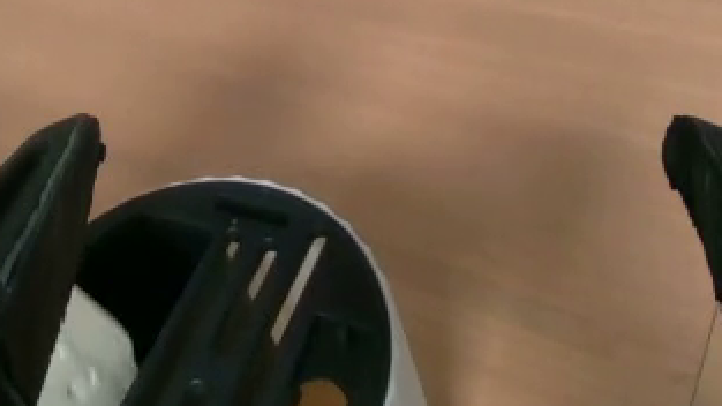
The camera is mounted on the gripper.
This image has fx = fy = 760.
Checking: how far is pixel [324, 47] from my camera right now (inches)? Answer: 25.5in
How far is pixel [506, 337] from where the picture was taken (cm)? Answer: 46.4cm
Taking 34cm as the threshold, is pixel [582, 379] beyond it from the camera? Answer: yes
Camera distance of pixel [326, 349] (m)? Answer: 0.253m
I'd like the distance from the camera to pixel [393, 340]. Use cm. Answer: 25.0cm
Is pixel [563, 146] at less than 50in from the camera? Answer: yes
